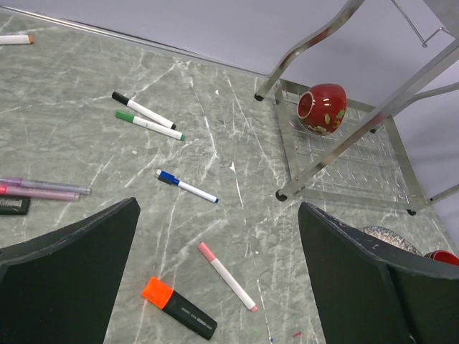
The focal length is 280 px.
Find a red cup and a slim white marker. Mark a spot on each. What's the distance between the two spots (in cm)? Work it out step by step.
Red cup: at (320, 109), depth ≈ 57.7 cm
Slim white marker: at (13, 39), depth ≈ 46.5 cm
Difference across the image ≈ 55.8 cm
Depth difference = 57.7 − 46.5 = 11.2 cm
Distance = √(difference across the image² + depth difference²) = √(55.8² + 11.2²) = 56.9 cm
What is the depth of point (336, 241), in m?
0.098
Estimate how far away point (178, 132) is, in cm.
50.1
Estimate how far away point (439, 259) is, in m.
0.476
